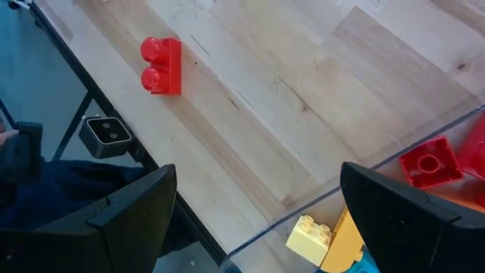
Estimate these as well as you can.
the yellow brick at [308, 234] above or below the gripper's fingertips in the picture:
below
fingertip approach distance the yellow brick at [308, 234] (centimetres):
7.4
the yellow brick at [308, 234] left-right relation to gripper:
right
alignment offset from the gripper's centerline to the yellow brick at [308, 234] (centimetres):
4.7 to the right; 9.9 down
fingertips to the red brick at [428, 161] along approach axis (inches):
2.5
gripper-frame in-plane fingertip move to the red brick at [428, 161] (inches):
4.9 to the right; 0.9 down
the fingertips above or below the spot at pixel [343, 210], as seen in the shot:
above
